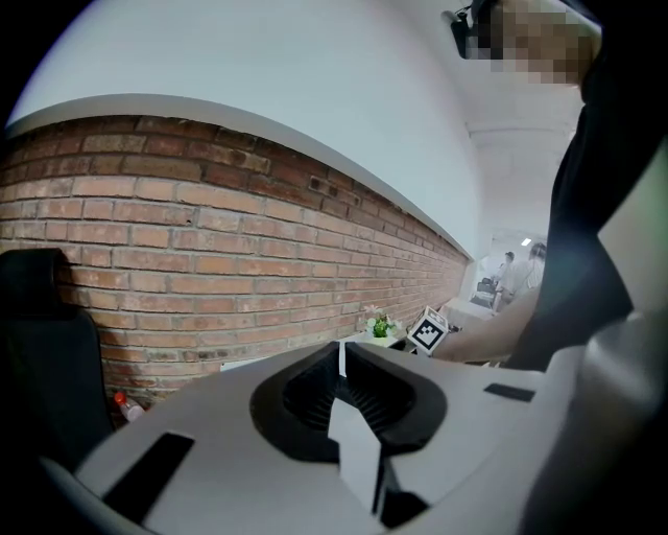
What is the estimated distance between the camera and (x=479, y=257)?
2.346 m

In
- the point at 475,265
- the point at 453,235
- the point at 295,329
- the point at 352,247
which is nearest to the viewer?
the point at 295,329

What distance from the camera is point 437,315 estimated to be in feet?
1.101

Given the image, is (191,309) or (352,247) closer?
(191,309)

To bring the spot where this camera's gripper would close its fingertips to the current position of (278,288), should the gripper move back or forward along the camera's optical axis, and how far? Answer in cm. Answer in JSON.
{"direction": "forward", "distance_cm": 38.5}

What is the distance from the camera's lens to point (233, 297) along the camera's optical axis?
1.357 feet

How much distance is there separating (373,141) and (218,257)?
1.881 ft

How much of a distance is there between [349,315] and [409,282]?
569mm

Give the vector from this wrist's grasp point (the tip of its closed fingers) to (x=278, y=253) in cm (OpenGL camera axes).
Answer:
(-18.7, 9.5, -36.2)

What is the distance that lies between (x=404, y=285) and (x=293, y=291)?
0.772 m

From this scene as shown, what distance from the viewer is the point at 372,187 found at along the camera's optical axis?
55.9 centimetres

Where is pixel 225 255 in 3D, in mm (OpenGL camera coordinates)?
(-302, 31, -382)

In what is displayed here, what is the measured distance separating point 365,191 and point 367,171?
0.191 m

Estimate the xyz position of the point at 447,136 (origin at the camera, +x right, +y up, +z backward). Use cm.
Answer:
(78.4, 92.0, -78.0)

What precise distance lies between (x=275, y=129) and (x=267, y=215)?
23.1cm

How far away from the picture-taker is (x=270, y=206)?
0.427m

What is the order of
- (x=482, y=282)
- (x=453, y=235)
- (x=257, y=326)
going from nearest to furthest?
(x=257, y=326) → (x=453, y=235) → (x=482, y=282)

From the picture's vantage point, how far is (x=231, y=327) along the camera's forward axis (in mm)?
422

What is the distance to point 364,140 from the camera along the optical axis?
39.6 cm

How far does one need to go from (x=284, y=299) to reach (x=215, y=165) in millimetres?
449

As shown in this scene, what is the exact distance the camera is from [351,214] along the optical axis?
0.609 m

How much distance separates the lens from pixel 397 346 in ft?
1.335

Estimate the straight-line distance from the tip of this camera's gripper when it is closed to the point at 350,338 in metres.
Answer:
0.713

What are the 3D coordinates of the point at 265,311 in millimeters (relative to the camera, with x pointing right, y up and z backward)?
(-231, -149, -483)

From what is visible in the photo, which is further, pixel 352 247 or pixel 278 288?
pixel 352 247

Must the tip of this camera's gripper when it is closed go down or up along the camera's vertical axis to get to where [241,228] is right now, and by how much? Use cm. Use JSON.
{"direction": "up", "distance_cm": 16.0}
